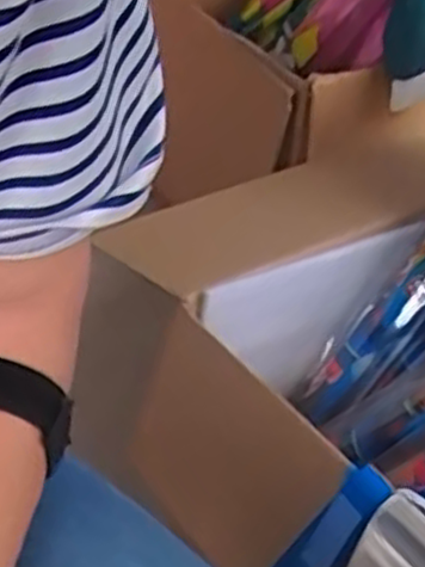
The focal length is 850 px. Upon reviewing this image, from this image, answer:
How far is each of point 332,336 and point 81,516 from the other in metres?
0.57

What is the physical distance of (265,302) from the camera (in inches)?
39.27

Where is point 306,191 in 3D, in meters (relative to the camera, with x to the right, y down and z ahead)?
(0.118, -0.114, 1.085)

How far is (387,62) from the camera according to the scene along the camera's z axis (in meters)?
1.08

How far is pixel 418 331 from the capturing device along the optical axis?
894 millimetres

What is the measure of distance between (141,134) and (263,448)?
432mm

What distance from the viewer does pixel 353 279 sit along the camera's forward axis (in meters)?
0.94

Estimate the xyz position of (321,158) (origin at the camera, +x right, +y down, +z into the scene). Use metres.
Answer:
(0.138, -0.157, 1.095)

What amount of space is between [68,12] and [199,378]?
0.53 m

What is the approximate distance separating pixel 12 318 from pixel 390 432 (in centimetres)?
57.9

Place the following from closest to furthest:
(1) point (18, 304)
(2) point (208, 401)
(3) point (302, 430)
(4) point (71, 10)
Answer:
(4) point (71, 10) < (1) point (18, 304) < (3) point (302, 430) < (2) point (208, 401)

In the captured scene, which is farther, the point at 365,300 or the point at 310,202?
the point at 310,202

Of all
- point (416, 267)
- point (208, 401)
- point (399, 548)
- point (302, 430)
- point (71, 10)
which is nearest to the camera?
point (71, 10)

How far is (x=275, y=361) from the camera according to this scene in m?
0.96

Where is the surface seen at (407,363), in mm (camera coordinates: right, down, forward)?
(205, 84, 887)

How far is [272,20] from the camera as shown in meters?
1.48

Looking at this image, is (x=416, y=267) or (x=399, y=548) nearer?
(x=399, y=548)

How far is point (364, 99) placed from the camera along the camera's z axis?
110.7 centimetres

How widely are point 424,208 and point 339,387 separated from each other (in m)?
0.21

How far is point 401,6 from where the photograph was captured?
1.03 meters

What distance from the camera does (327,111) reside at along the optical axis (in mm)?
1114

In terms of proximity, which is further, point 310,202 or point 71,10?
point 310,202

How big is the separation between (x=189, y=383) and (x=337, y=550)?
0.20 meters
